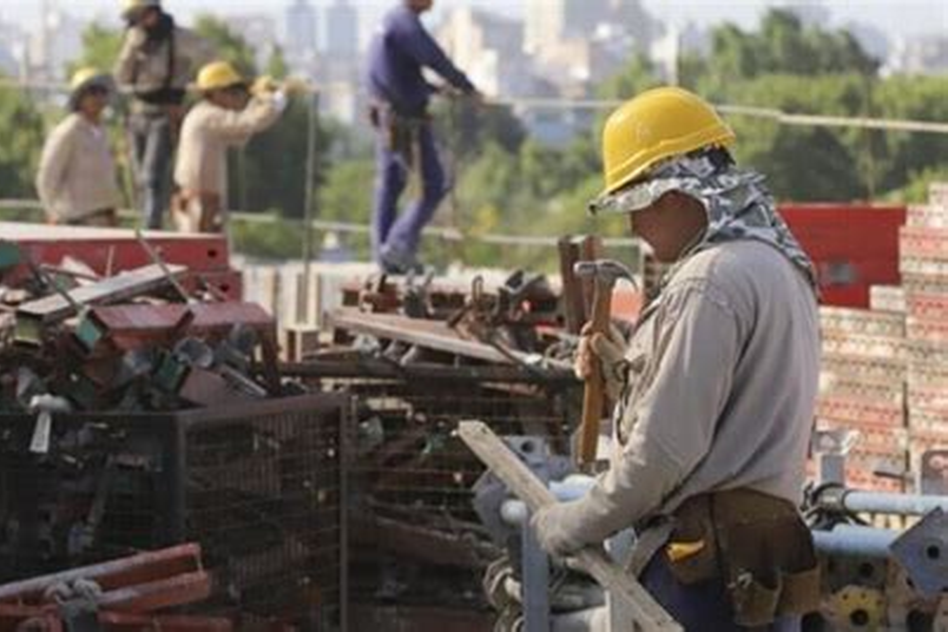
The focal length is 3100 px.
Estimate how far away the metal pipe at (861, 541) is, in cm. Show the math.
Edges: (811, 532), (895, 539)
Real size: about 20.2 cm
Apparent size = sqrt((895 - 811)^2 + (539 - 532)^2) = 84 px
Distance = focal length * real size / apparent size = 3100 * 20.2 / 84 = 745.5 cm
